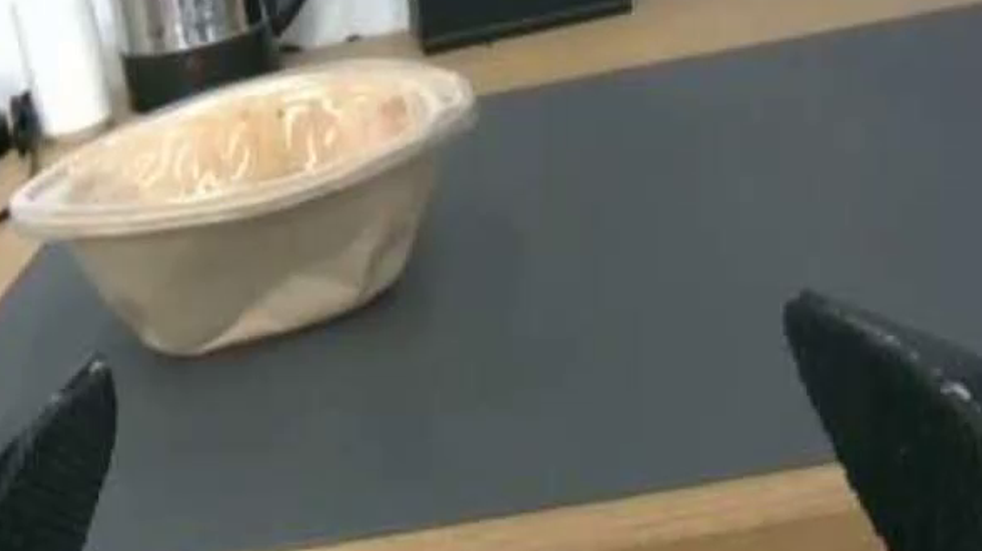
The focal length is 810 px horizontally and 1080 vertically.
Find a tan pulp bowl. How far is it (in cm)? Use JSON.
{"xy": [248, 212], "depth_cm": 30.1}
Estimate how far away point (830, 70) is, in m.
0.52
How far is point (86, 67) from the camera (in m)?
0.71
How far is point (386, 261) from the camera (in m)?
0.36
